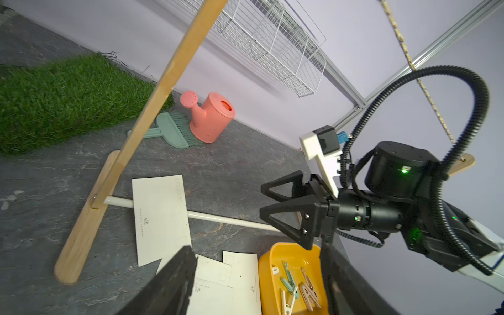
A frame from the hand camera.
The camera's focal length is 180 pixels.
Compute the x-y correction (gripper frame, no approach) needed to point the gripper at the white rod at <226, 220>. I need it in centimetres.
7 cm to the left, then 26 cm down
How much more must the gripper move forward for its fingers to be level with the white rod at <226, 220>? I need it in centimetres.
27 cm
